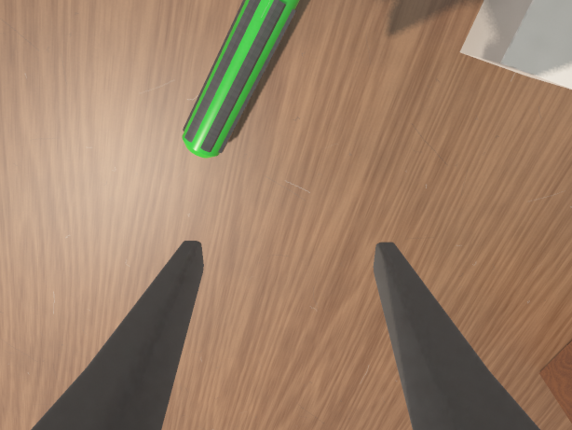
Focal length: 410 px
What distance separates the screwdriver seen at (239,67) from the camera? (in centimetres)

around 15.5 cm

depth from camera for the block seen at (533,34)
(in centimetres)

around 12.7 cm

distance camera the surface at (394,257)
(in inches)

around 3.2 in

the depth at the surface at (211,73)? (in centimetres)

around 16.3 cm

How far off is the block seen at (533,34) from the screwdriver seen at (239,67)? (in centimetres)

around 9.8 cm

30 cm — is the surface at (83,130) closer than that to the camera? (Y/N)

Y

